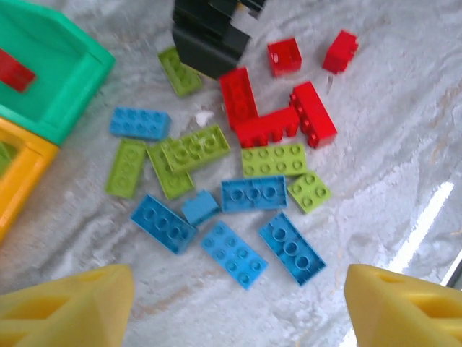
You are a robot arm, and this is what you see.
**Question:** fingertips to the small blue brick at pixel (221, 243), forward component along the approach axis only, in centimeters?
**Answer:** Looks like 14.9 centimeters.

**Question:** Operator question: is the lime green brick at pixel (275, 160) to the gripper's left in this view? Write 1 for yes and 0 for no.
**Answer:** 0

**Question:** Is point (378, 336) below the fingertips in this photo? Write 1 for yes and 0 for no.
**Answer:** 1.

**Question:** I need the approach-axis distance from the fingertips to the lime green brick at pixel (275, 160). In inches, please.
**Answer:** Around 7.7 inches forward.

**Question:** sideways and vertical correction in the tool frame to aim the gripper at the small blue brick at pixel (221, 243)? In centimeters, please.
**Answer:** The gripper should go 1.5 centimeters to the left and 10.7 centimeters down.

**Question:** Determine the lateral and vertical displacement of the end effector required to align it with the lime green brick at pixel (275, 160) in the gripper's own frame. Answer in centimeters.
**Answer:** The sideways and vertical offset from the gripper's axis to the lime green brick at pixel (275, 160) is 3.8 centimeters to the right and 4.0 centimeters down.

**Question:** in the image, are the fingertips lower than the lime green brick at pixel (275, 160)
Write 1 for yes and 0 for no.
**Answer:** 1.

